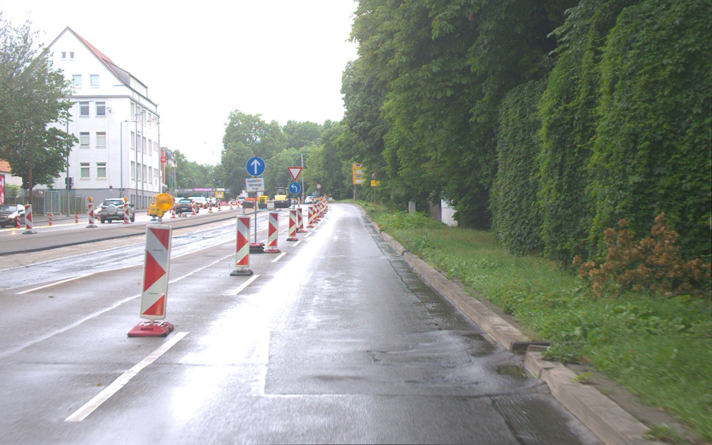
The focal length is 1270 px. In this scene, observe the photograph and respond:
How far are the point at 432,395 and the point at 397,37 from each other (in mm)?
26625

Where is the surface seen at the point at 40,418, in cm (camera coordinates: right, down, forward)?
(-220, 140, 893)

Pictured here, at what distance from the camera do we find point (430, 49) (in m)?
34.6

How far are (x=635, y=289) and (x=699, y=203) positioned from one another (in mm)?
1948

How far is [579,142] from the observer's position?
2269 centimetres

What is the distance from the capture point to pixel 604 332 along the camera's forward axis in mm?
12883

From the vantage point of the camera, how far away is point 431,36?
33805 millimetres

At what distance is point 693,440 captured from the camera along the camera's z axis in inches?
283

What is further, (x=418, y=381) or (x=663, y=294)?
(x=663, y=294)

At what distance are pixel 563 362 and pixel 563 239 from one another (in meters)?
12.4

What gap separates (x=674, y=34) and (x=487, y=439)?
1100cm

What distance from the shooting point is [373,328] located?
50.7ft

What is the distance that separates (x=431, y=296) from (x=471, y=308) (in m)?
1.97

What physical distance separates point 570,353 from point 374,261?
2143 centimetres

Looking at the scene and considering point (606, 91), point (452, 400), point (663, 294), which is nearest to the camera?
point (452, 400)

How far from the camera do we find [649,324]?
13.7 m

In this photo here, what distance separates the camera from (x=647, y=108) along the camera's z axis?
17.9 metres

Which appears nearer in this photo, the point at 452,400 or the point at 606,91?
the point at 452,400

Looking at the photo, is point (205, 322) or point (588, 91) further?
point (588, 91)

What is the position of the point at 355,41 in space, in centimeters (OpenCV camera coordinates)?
(6, -524, 3795)

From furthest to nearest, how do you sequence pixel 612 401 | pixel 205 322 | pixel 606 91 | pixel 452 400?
pixel 606 91
pixel 205 322
pixel 452 400
pixel 612 401

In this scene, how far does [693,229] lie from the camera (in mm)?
17694

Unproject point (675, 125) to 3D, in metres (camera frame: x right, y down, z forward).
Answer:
(4.50, -1.29, 17.78)
